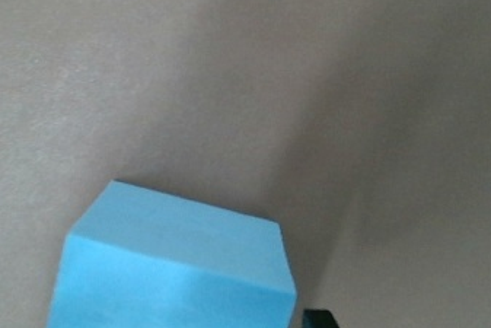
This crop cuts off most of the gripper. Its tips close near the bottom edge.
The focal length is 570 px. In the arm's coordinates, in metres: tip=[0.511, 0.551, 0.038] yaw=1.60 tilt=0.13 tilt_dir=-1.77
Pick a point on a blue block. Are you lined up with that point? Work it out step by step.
Blue block: at (172, 302)
Spot straight below the gripper: (141, 319)
Offset right in the picture ≈ 0.012 m
Offset up in the picture ≈ 0.015 m
Picture right, in the arm's axes = (cos(yaw), sin(yaw)) = (cos(1.60), sin(1.60)) = (-0.029, 1.000)
Picture up, in the arm's axes = (-sin(yaw), cos(yaw)) = (-1.000, -0.029)
Move = offset right · picture right + offset up · picture up = 0.012 · (-0.029, 1.000) + 0.015 · (-1.000, -0.029) = (-0.015, 0.012) m
Goal = tip + move = (0.511, 0.551) + (-0.015, 0.012) = (0.496, 0.563) m
Distance to move = √((-0.015)² + 0.012²) = 0.019 m
Lined up (within 0.02 m)? 0.019 < 0.02, so yes
